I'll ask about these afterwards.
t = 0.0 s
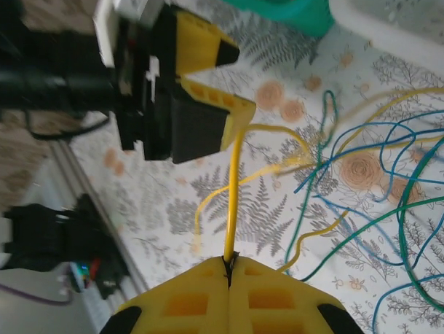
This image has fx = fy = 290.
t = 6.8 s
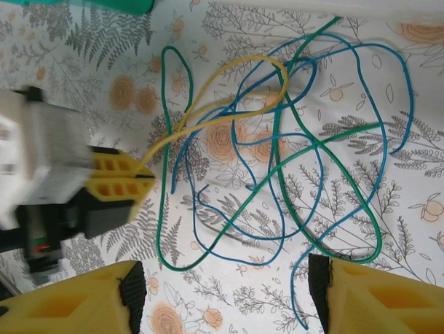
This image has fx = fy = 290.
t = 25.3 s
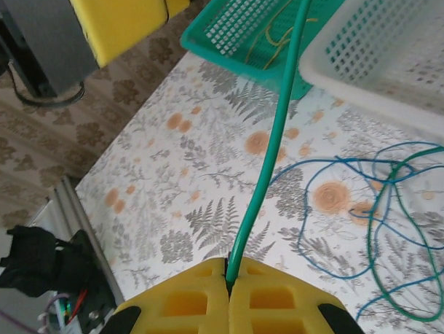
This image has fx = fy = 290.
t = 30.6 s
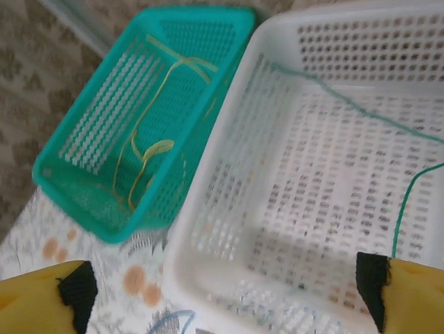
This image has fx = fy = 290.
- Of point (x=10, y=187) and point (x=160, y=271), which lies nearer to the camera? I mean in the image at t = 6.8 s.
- point (x=10, y=187)
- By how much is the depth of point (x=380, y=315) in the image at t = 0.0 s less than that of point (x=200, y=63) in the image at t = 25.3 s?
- 38 centimeters
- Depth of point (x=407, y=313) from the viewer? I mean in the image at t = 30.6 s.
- about 7 centimeters
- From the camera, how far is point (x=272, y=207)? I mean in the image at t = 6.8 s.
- about 23 centimeters
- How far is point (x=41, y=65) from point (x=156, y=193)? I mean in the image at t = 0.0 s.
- about 28 centimeters
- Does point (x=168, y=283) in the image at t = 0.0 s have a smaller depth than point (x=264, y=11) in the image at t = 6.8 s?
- yes
